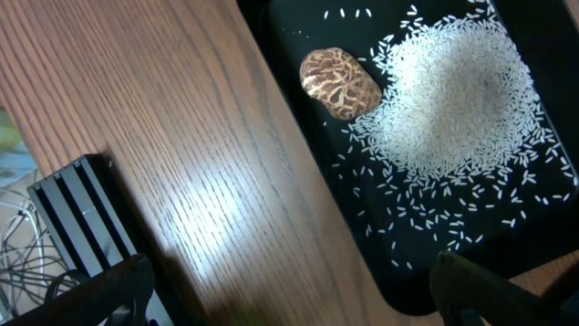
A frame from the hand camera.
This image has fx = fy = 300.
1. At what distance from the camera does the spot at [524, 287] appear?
23.3 centimetres
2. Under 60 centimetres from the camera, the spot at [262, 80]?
yes
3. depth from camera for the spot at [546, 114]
22.3 centimetres
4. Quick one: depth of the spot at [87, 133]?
26.0 centimetres
